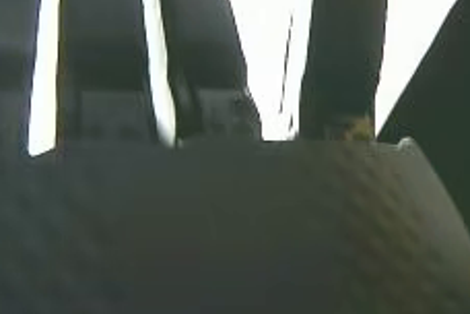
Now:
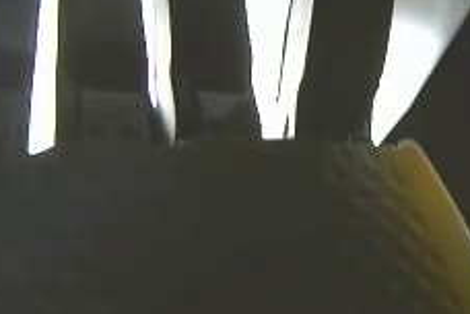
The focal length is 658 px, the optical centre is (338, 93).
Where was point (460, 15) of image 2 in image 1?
out of view
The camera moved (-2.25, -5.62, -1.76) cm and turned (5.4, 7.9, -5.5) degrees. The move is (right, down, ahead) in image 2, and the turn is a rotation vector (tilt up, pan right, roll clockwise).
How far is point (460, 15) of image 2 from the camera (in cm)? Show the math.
Same point in image 1: out of view, so can't triangulate
Depth by eye ≈ 64.4 cm
